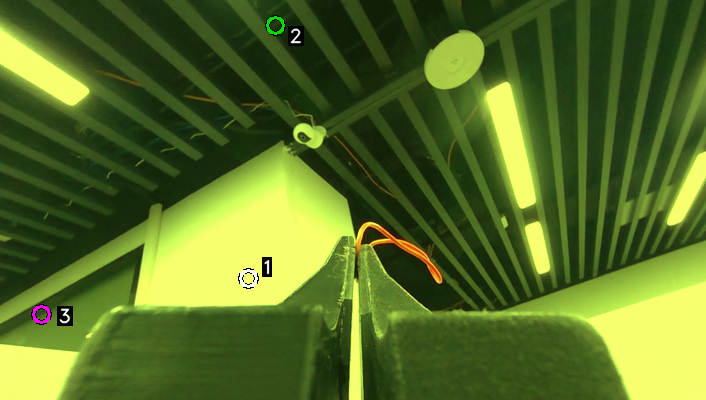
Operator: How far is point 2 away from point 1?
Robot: Best guess: 0.89m.
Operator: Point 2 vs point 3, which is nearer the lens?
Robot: Closer: point 2
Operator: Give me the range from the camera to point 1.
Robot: I'd say 1.27m.
